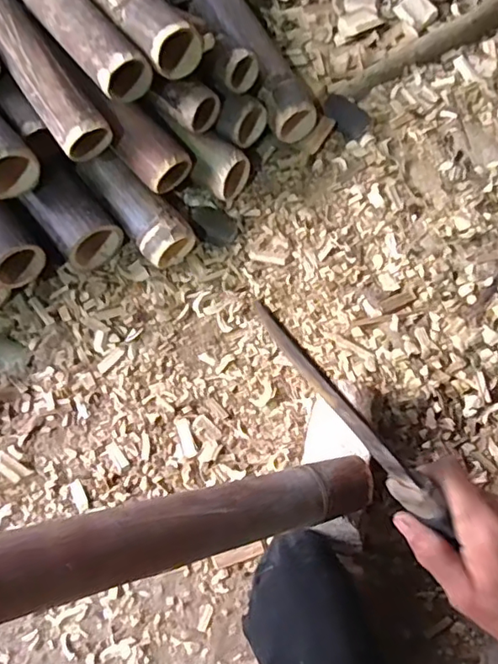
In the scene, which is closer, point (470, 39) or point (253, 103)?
point (253, 103)

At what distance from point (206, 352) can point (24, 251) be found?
0.217 meters

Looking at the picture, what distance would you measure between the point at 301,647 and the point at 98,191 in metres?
0.516

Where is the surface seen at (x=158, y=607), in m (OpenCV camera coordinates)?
(-0.091, 0.280, 0.565)

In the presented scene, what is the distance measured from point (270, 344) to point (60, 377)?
238 mm

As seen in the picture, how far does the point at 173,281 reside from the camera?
25.91 inches

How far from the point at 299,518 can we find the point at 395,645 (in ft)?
0.677

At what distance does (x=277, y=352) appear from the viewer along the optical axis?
24.86 inches

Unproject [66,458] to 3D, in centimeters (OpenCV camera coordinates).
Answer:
(-19.8, 13.8, 61.3)

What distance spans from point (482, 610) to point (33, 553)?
0.288 meters

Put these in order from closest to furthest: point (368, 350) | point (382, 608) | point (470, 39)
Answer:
point (382, 608)
point (368, 350)
point (470, 39)

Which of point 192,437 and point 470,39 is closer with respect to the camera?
point 192,437

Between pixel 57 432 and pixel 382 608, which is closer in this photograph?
pixel 382 608

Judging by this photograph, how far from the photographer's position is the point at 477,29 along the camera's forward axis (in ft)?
2.303

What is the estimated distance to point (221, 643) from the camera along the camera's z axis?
55.0 centimetres

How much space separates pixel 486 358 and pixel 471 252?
0.126 meters

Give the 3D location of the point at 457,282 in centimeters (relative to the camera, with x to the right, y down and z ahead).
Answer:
(24.1, -5.7, 63.5)

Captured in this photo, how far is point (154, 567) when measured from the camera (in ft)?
1.286

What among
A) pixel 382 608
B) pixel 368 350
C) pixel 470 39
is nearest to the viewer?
pixel 382 608

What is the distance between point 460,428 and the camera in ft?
1.930

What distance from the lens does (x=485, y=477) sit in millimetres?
577

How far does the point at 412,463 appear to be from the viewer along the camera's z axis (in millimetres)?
578

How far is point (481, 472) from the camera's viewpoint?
0.578 m
